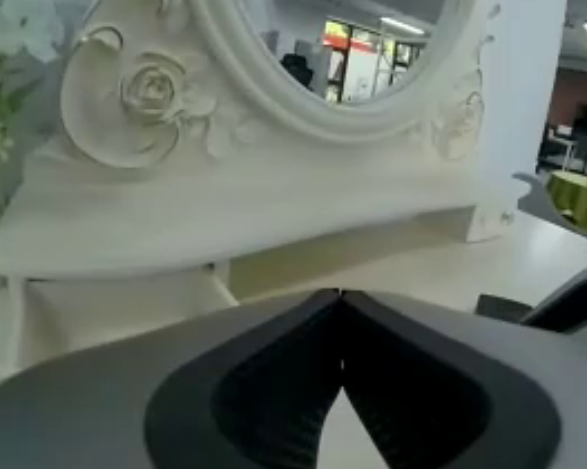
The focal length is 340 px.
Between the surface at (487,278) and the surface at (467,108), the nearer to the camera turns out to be the surface at (487,278).
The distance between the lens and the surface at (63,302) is 241 millimetres.
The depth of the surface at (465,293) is 392 millimetres.
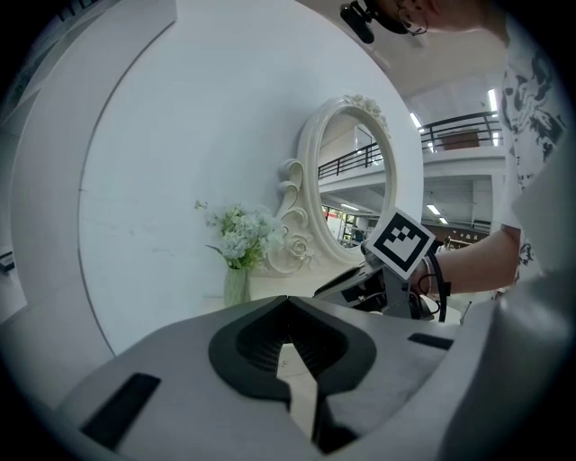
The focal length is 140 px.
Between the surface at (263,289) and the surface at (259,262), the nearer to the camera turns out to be the surface at (259,262).
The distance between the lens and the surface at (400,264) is 126 millimetres.
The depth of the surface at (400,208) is 556 millimetres.
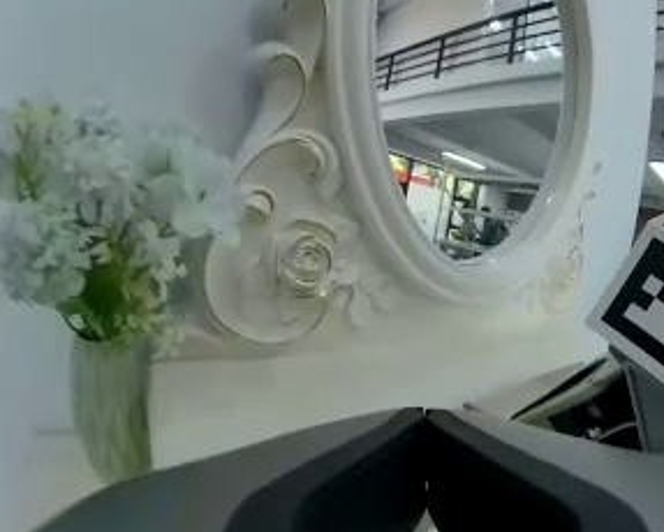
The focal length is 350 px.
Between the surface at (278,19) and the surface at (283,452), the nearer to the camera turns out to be the surface at (283,452).
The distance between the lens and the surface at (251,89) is 301 millimetres.
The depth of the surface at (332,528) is 70 millimetres.
